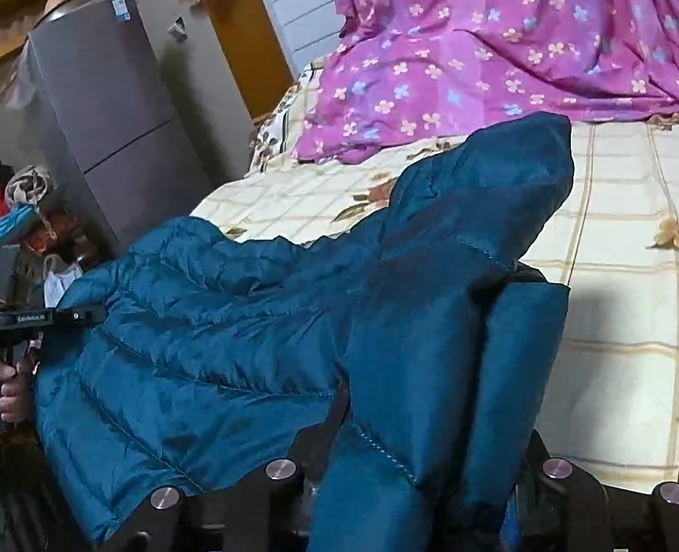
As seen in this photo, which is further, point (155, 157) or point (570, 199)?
point (155, 157)

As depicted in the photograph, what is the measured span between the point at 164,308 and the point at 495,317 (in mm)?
332

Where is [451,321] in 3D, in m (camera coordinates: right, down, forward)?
(0.022, 0.009, 0.074)

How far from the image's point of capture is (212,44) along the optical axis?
1570 mm

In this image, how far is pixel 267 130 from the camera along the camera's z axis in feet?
4.132

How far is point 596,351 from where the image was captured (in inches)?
9.07

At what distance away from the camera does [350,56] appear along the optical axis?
0.980m

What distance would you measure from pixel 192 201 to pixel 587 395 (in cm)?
177.3

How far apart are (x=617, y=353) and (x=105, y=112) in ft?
5.733

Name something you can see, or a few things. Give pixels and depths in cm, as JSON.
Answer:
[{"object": "grey fridge", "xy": [100, 120], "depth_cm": 129.2}]

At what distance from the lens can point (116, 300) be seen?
0.401m

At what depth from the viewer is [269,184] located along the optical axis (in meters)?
0.996

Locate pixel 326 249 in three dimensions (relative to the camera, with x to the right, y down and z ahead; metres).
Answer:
(-0.012, -0.022, 0.337)

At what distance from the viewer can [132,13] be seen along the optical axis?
1.285 meters

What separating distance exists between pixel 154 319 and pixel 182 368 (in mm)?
113

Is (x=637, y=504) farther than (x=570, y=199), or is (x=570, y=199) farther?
(x=570, y=199)

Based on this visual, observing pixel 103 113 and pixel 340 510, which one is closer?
pixel 340 510

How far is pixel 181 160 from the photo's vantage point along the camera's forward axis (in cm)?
163.9
